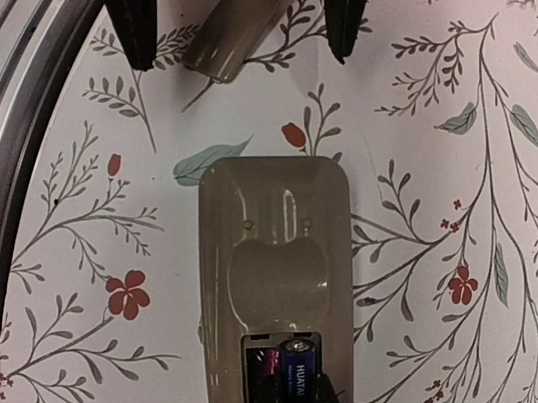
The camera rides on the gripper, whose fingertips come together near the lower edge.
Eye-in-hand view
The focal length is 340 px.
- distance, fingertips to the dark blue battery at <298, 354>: 0.6 inches
